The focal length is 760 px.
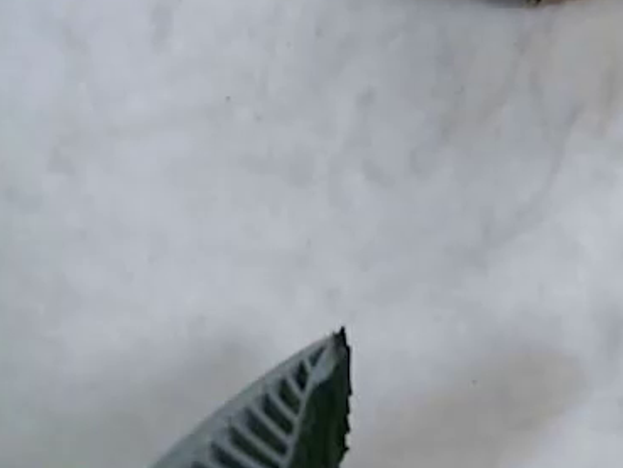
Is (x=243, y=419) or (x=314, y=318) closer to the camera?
(x=243, y=419)

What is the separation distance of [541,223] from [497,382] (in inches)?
1.34

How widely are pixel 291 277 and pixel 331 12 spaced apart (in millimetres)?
63

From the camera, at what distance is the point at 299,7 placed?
17.7cm

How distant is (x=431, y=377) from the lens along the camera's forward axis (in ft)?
0.490

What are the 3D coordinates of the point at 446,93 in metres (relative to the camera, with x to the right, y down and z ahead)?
(0.030, -0.031, 0.166)

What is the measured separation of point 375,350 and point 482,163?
0.150ft

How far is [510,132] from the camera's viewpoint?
0.161 metres

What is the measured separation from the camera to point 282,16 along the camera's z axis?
0.177 meters

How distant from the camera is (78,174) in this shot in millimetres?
174

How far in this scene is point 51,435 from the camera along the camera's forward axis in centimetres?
15.9

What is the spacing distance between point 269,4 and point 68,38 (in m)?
0.047

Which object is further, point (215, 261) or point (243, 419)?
point (215, 261)

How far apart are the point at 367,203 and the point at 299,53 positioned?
4.0cm

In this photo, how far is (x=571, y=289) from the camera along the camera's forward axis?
0.150m

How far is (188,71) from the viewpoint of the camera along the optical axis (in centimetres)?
17.7

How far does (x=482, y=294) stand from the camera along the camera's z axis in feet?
0.500

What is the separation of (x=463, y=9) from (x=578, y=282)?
6.8cm

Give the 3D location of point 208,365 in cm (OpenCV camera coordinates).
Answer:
(-2.0, 2.6, 15.7)

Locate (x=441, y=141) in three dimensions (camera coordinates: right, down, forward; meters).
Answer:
(0.028, -0.020, 0.163)
